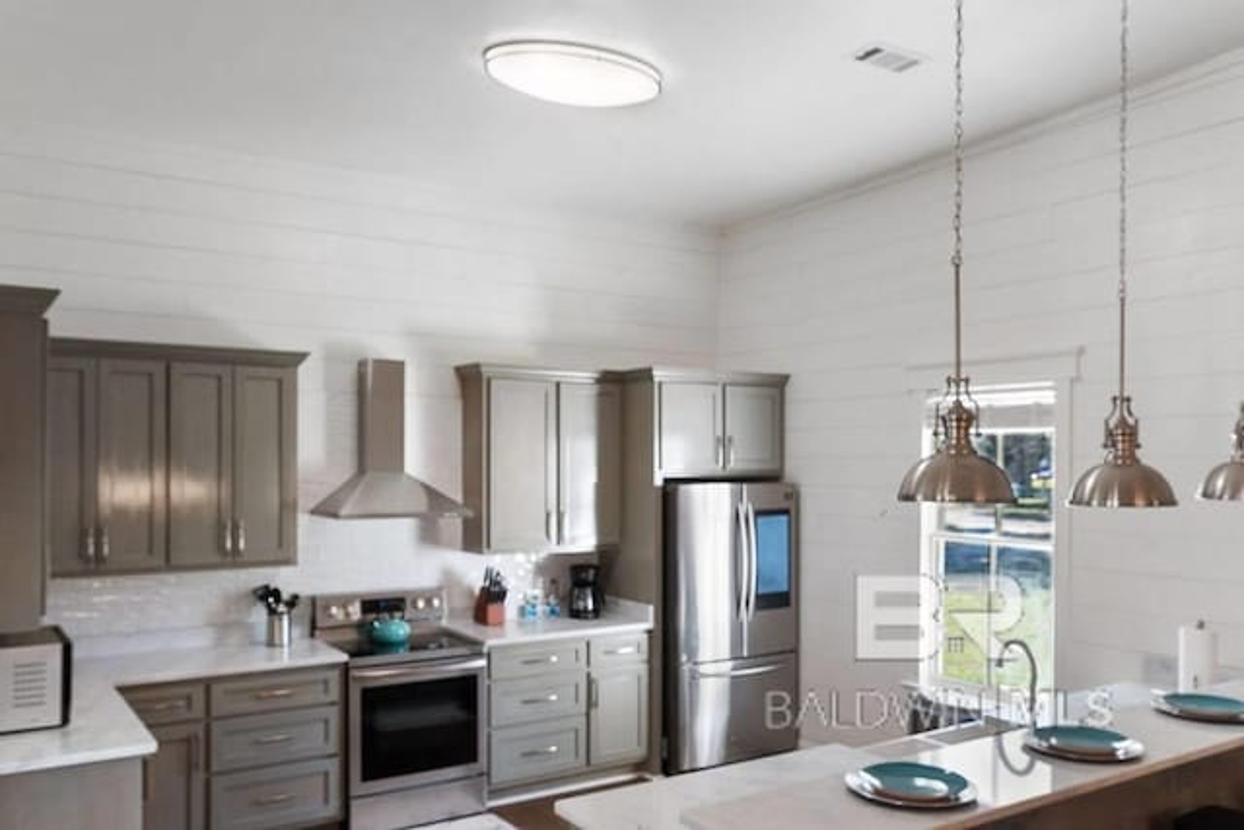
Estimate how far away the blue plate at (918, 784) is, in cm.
226.6
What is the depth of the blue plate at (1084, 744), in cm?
255.9
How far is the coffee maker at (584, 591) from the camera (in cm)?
561.3
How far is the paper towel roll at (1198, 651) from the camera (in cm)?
335.5
